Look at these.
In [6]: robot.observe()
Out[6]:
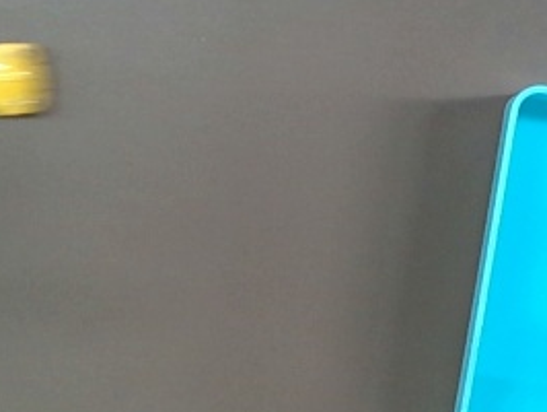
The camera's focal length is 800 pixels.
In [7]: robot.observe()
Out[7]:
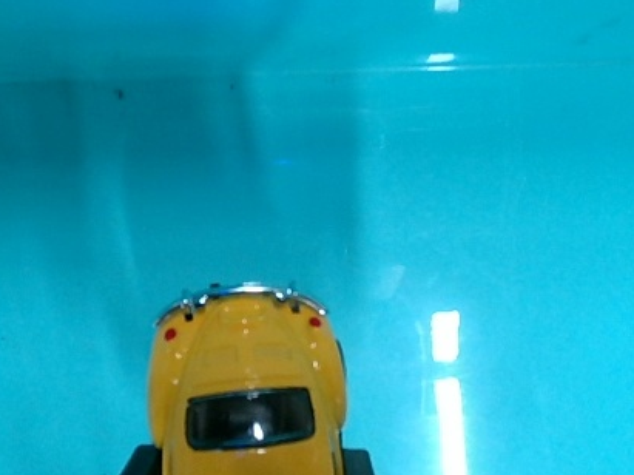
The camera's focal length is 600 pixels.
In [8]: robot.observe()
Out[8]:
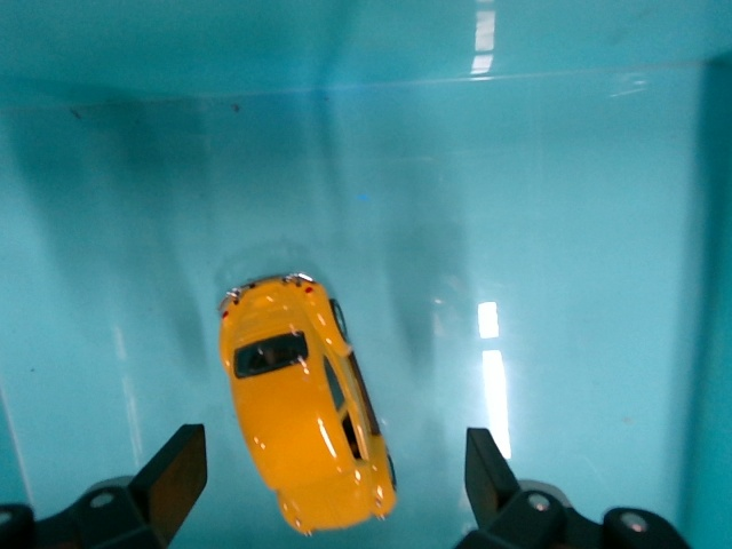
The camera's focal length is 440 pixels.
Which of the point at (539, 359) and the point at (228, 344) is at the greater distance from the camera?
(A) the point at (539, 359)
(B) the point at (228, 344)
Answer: A
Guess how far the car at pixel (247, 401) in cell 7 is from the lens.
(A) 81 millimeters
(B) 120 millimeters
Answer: B
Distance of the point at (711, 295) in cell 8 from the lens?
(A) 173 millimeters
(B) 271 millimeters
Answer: A
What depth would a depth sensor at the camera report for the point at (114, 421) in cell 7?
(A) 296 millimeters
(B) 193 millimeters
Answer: B
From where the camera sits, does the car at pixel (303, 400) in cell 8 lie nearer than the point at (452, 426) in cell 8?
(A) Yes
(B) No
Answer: A
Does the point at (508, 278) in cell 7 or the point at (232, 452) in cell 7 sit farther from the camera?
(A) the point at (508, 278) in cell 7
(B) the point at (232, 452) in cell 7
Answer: A
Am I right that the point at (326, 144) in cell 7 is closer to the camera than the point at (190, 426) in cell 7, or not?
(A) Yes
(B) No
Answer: B
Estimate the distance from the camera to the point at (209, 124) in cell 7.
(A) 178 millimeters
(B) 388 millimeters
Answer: A
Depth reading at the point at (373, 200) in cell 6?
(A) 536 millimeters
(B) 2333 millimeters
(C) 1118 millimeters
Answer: A
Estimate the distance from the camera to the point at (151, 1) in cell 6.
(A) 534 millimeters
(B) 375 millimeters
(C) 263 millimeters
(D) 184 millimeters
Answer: A
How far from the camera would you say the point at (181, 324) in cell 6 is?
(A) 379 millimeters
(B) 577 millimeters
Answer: B
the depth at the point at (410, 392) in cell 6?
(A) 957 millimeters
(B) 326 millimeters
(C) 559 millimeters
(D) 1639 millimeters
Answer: C
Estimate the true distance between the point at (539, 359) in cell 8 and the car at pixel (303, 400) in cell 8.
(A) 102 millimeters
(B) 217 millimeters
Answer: A
